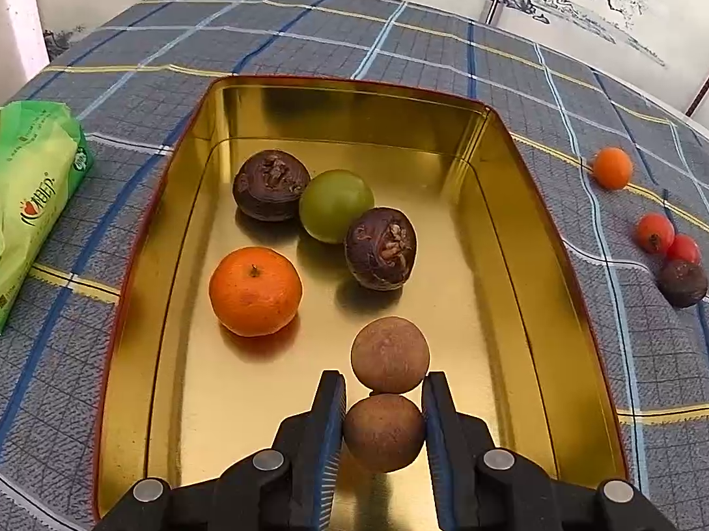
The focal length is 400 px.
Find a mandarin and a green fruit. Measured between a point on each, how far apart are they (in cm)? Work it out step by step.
Mandarin: at (256, 290), depth ≈ 14.9 cm
Green fruit: at (337, 205), depth ≈ 18.2 cm
Offset in the image plane ≈ 4.7 cm
Depth offset = 18.2 - 14.9 = 3.3 cm
Distance = √(offset in the image plane² + depth offset²) = √(4.7² + 3.3²) = 5.7 cm
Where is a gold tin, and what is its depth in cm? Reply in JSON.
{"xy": [544, 256], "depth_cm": 18.0}
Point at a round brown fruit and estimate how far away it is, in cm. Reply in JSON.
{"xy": [385, 433], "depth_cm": 10.0}
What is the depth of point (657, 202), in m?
0.312
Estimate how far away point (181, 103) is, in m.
0.258
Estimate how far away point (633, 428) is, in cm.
17.8
